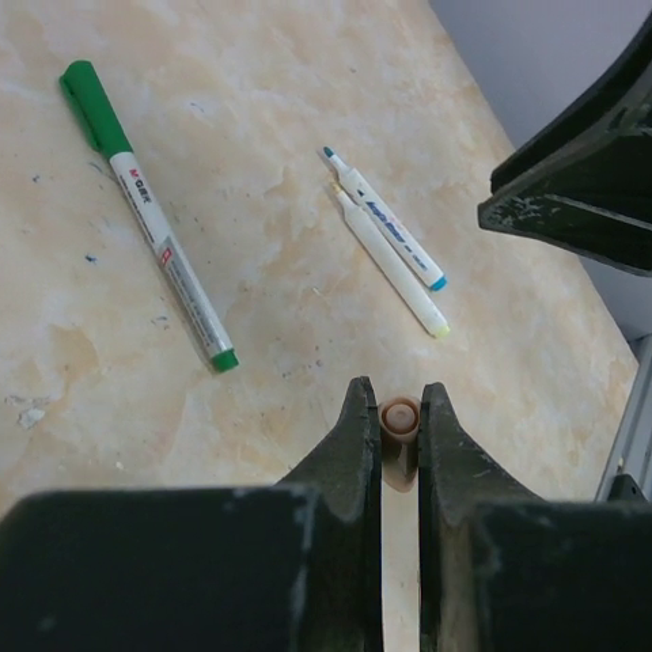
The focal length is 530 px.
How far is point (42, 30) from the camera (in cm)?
22.1
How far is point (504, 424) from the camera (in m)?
0.355
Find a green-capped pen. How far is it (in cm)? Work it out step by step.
Position in the image: (79, 82)
Endpoints: (71, 65), (224, 370)
Apparent size = √((224 − 71)² + (370 − 65)²) = 341 px
True size ≈ 14.0 cm
Depth = focal length × true size ÷ apparent size = 530 × 14.0 ÷ 341 = 21.8 cm
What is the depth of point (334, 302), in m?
0.285
